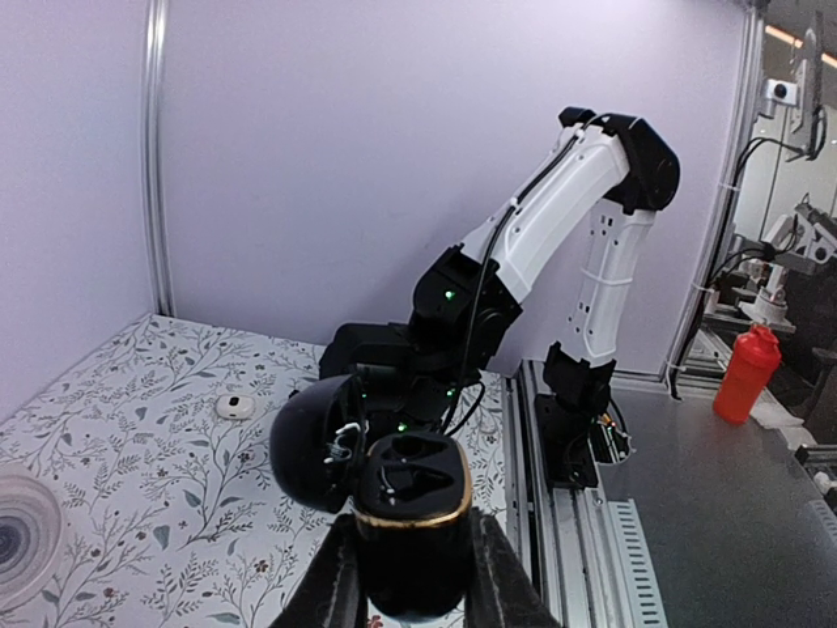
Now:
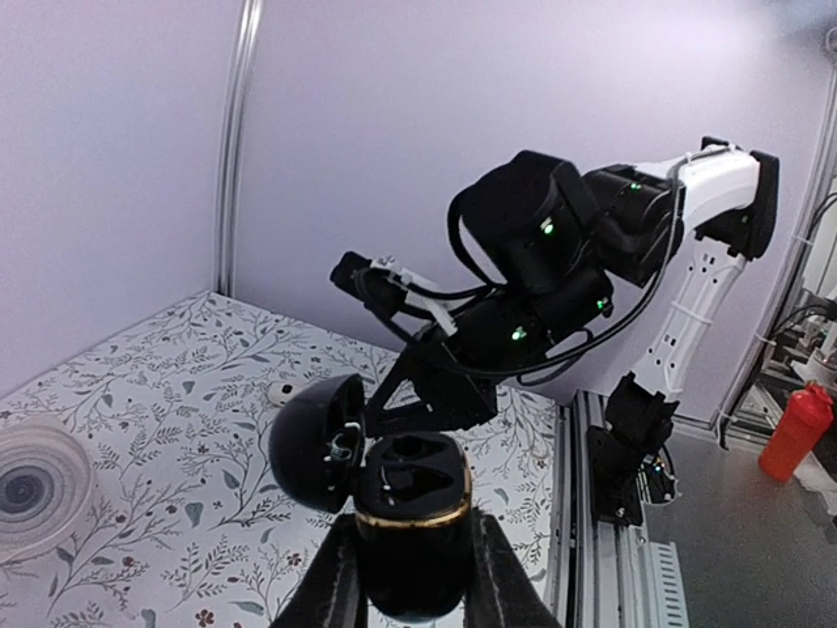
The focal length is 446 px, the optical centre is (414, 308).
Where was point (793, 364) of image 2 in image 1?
[740, 305]
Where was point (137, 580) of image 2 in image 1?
[120, 609]
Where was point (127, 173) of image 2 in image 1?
[52, 212]
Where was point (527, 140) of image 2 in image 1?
[438, 123]
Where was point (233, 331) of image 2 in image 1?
[178, 351]
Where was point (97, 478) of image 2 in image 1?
[68, 517]
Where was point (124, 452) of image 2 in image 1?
[90, 487]
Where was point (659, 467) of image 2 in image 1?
[610, 426]
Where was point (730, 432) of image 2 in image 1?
[681, 381]
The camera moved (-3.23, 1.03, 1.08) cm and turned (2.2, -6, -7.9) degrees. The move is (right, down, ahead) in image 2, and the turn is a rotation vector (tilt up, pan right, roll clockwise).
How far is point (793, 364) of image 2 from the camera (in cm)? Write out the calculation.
In image 1: (740, 305)
Lens distortion: too large to triangulate
Depth ≈ 101.5 cm
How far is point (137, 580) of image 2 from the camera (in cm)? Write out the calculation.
In image 1: (120, 609)
Lens distortion: too large to triangulate
Depth ≈ 29.0 cm
